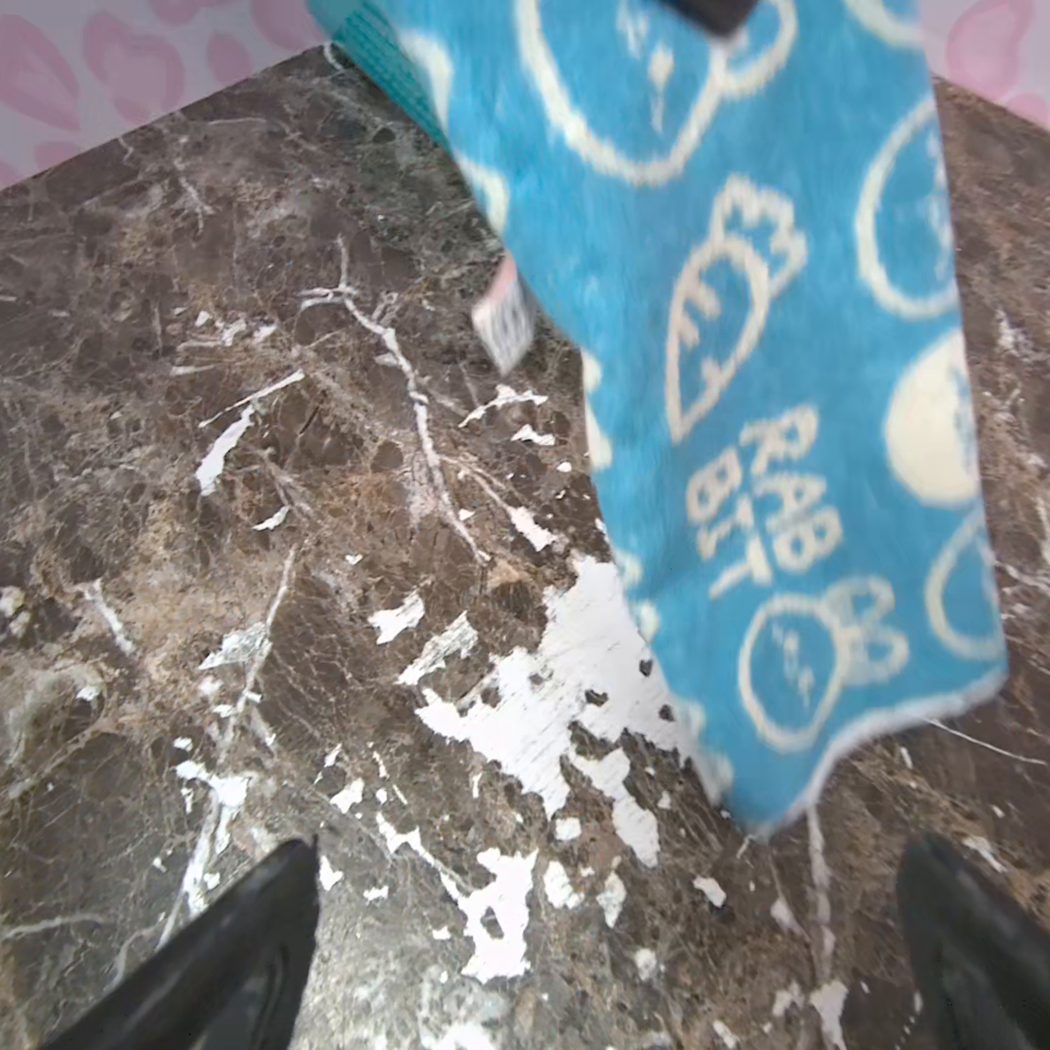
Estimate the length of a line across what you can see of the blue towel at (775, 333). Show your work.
Physical size ~ 10.5 cm
Edges: (586, 412), (953, 261)
Size in the image = sqrt((953 - 586)**2 + (412 - 261)**2) = 397 px
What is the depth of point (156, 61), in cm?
45.4
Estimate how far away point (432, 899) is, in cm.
21.0
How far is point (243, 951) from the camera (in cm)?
7.4
